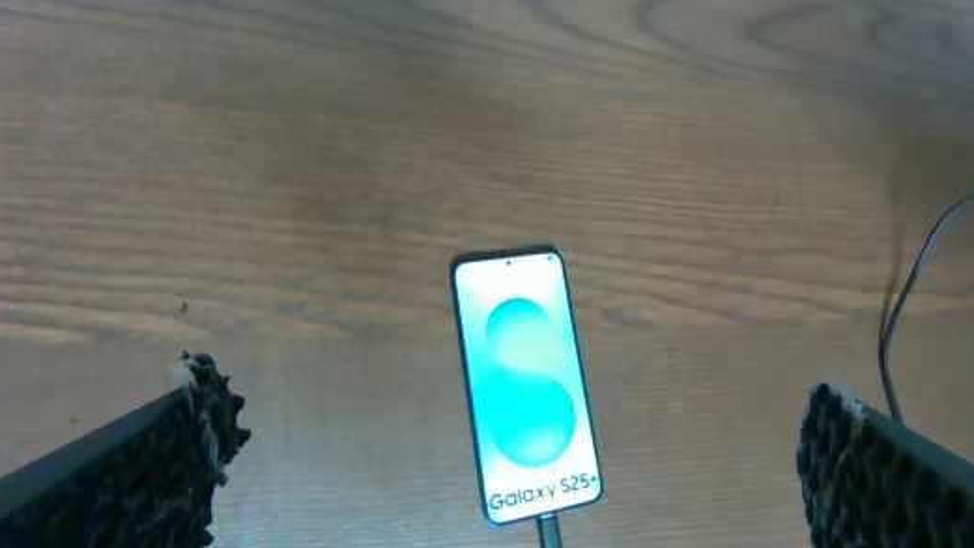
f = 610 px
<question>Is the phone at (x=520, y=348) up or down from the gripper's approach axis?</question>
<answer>Down</answer>
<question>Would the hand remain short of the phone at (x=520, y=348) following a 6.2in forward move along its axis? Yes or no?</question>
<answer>Yes</answer>
